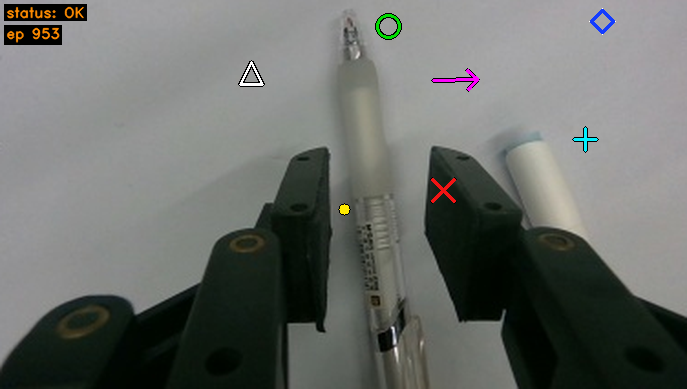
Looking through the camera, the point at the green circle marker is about 4.9 inches away.
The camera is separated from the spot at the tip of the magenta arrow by 4.9 inches.
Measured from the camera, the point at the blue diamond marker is 4.9 inches away.
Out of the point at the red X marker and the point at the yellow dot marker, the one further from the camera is the point at the yellow dot marker.
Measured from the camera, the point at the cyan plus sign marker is 4.8 inches away.
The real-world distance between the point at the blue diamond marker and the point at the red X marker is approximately 3.4 inches.
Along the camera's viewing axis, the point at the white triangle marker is 4.9 inches out.
